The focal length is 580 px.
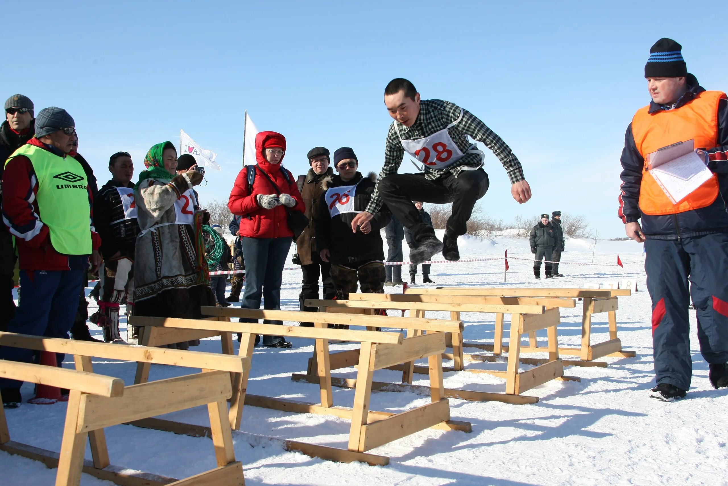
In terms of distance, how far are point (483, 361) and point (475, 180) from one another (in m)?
1.75

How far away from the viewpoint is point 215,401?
2143 millimetres

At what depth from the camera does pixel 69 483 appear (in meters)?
1.81

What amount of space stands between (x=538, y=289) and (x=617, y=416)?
7.10 ft

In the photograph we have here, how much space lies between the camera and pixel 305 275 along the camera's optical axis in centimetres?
657

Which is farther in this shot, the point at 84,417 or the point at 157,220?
the point at 157,220

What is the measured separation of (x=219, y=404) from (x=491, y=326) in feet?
19.1

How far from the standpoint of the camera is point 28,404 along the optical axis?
3471 mm

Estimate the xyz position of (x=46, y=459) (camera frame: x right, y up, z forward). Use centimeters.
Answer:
(-135, -92, 247)

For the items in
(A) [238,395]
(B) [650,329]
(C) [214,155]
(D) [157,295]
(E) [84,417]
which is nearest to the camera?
(E) [84,417]

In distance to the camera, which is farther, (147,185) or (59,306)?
(147,185)

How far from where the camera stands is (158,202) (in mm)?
4668

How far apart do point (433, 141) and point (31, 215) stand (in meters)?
2.64

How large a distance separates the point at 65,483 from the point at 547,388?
3.10 metres

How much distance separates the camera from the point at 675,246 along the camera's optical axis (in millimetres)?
3787

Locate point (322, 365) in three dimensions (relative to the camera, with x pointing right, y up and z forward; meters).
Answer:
(-0.25, -0.73, 3.45)

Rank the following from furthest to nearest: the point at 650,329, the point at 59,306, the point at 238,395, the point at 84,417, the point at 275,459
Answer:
1. the point at 650,329
2. the point at 59,306
3. the point at 238,395
4. the point at 275,459
5. the point at 84,417

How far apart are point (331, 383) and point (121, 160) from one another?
9.45 feet

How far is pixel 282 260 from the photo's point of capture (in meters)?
5.60

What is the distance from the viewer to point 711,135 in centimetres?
362

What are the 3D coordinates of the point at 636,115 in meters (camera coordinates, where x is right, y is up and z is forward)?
(1.86, 0.87, 3.98)

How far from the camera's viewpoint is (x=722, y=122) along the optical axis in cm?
361

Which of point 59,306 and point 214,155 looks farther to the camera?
point 214,155
